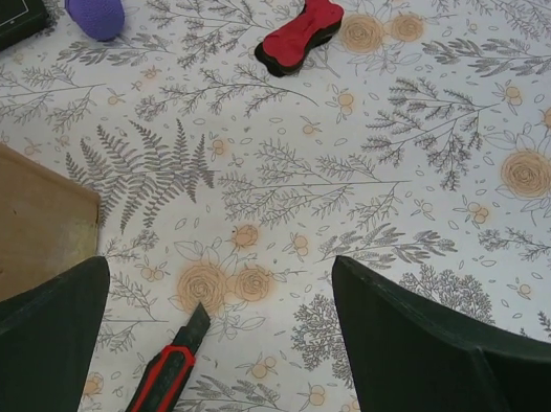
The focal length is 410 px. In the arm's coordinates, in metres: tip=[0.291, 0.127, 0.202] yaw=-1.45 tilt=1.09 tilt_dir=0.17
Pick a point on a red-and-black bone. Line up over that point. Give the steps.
Red-and-black bone: at (299, 33)
Going straight down, the gripper lands at: (245, 286)
Gap right in the image ≈ 0.049 m
Gap up in the image ≈ 0.210 m
Image right, in the arm's axes = (cos(yaw), sin(yaw)) = (cos(-1.45), sin(-1.45)) = (0.121, -0.993)
Image up, in the arm's axes = (-sin(yaw), cos(yaw)) = (0.993, 0.121)
Move = gap right · image right + gap up · image up = 0.049 · (0.121, -0.993) + 0.210 · (0.993, 0.121) = (0.214, -0.023) m
Target = tip + move = (0.291, 0.127) + (0.214, -0.023) = (0.505, 0.104) m
Distance to move = √(0.214² + (-0.023)²) = 0.215 m
Already lined up (within 0.02 m)? 0.215 ≥ 0.02, so no
